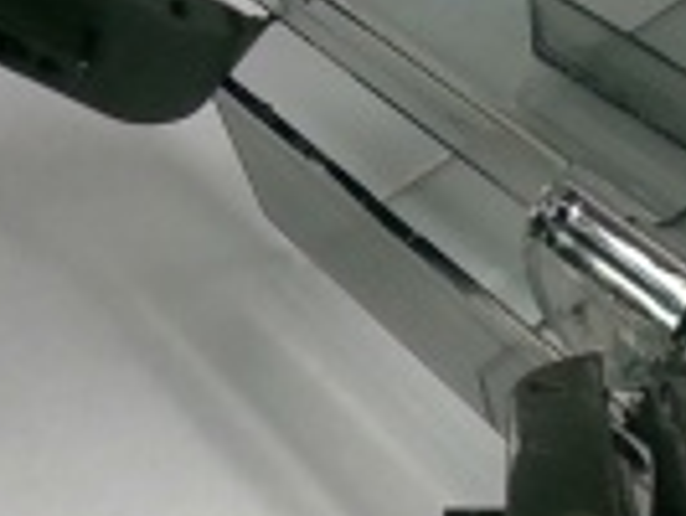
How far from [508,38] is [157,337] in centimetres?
8.2

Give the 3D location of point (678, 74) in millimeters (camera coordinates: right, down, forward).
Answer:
(56, -31, 185)

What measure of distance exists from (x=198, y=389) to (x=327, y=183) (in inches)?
2.25

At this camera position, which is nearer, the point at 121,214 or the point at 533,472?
the point at 533,472

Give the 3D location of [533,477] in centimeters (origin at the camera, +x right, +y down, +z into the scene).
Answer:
(1.4, 1.6, 8.1)

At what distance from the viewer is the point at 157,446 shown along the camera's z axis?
0.607 feet

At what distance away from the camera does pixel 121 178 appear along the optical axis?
0.235 meters

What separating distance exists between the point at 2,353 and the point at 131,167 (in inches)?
1.89

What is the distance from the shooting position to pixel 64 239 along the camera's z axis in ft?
0.742

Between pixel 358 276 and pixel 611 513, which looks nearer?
pixel 611 513

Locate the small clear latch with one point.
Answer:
[616, 270]

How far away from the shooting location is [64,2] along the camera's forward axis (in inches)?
5.80

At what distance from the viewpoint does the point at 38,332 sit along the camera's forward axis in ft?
0.689

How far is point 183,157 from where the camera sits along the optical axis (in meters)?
0.236

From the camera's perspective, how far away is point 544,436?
8.8cm

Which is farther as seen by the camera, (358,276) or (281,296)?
(281,296)

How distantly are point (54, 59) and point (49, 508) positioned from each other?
0.071m

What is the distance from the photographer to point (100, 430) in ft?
0.625
